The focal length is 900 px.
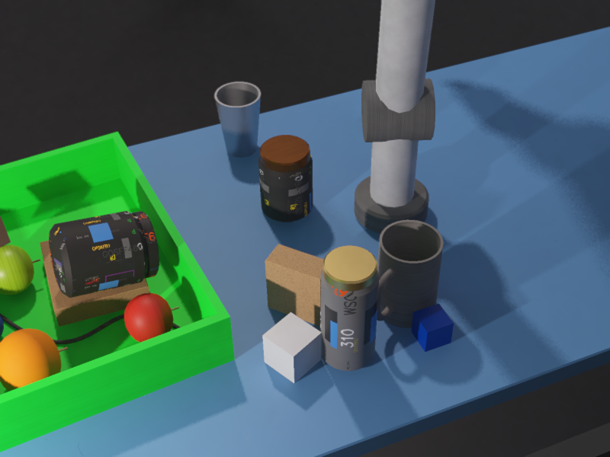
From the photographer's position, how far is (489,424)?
191.2 cm

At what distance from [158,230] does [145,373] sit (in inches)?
9.20

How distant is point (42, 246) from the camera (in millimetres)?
1164

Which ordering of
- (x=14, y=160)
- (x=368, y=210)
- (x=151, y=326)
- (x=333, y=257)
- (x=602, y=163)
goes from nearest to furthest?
(x=333, y=257)
(x=151, y=326)
(x=368, y=210)
(x=602, y=163)
(x=14, y=160)

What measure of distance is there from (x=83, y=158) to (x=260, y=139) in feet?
0.898

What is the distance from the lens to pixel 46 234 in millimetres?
1225

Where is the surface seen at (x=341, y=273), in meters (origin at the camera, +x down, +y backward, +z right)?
(0.048, -0.954, 0.039)

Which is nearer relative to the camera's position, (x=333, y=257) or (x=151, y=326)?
(x=333, y=257)

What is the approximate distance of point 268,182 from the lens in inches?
47.09

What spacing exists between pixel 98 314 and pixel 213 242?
0.617ft

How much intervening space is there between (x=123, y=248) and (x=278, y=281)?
0.187 m

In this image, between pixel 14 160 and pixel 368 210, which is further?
pixel 14 160

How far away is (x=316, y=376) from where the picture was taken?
40.96 inches

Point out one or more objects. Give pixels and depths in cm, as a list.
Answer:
- cube [292, 347]: 101.1 cm
- box [294, 283]: 106.8 cm

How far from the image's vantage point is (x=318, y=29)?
315.7cm

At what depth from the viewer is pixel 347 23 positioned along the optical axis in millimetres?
3182

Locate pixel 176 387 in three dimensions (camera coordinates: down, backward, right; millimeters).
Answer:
(182, -1032, -147)

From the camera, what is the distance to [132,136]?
106.28 inches
